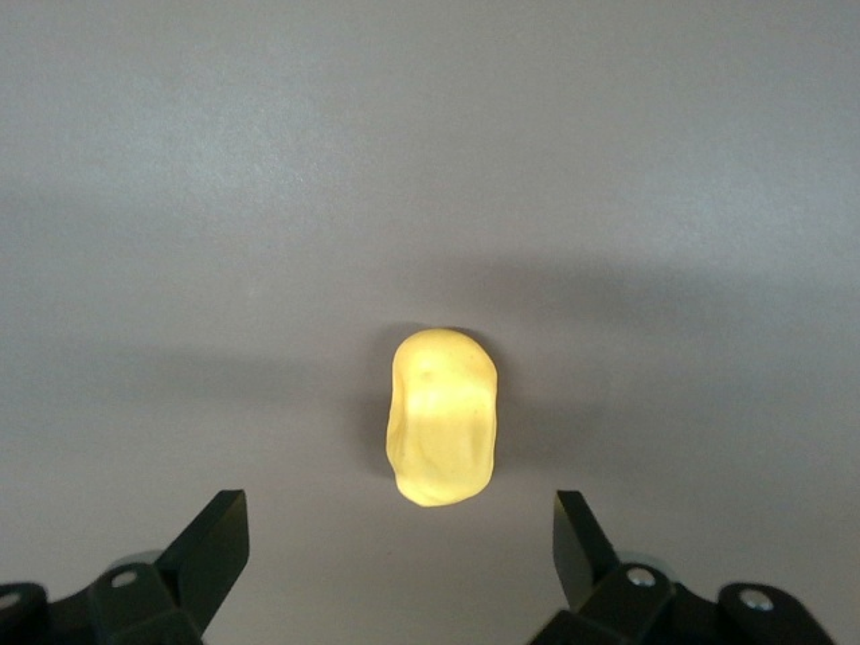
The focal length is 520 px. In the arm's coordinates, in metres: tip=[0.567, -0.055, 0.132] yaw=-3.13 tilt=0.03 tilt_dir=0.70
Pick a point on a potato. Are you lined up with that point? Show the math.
Potato: pixel (442, 417)
Going straight down, the gripper lands at: (416, 444)
Offset right in the picture ≈ 0.013 m
Offset up in the picture ≈ 0.013 m
Picture right, in the arm's axes = (cos(yaw), sin(yaw)) = (cos(-3.13), sin(-3.13)) = (-1.000, -0.012)
Picture up, in the arm's axes = (-sin(yaw), cos(yaw)) = (0.012, -1.000)
Move = offset right × picture right + offset up × picture up = 0.013 × (-1.000, -0.012) + 0.013 × (0.012, -1.000) = (-0.013, -0.013) m
New position = tip + move = (0.567, -0.055) + (-0.013, -0.013) = (0.554, -0.068) m
Length of the move = √((-0.013)² + (-0.013)²) = 0.018 m
Lined up (within 0.02 m)? 0.018 < 0.02, so yes
